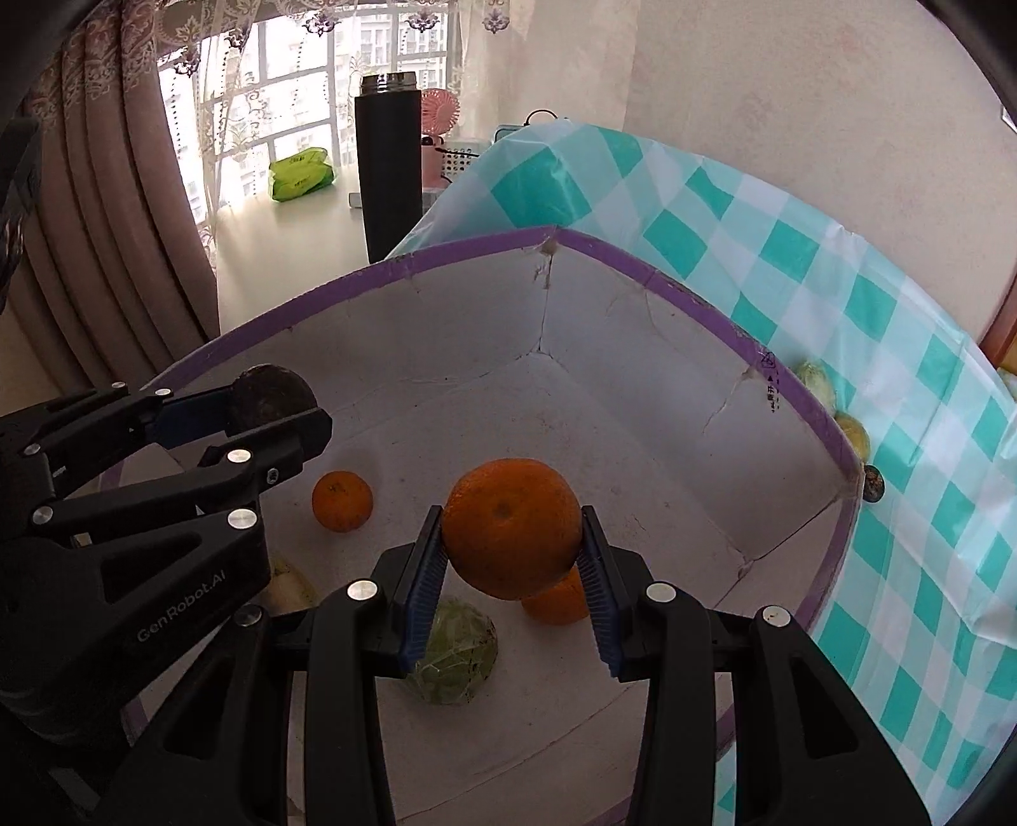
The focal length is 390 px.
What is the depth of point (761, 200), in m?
0.32
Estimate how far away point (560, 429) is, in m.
0.28
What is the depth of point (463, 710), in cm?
16.4
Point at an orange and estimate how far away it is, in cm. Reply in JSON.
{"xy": [510, 520], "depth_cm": 9.7}
